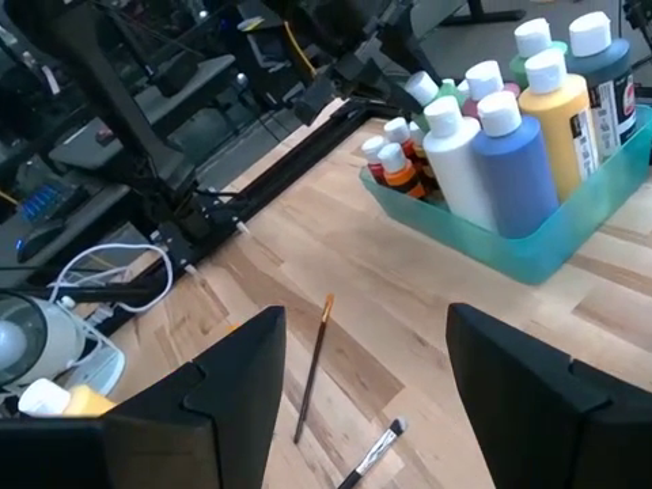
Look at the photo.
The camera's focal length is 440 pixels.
Of the two, the point at x=223, y=76 and the point at x=88, y=412, the farther is the point at x=223, y=76.
Of the two, the point at x=8, y=253 and the point at x=523, y=231, the one nearest the camera is the point at x=523, y=231.
The estimated depth of the point at x=329, y=101 from the camera is 39.4 cm.
Along the camera's viewing axis, the point at x=93, y=127 is 138.9 cm out.
The camera depth at the point at x=561, y=243 is 36.9 cm.
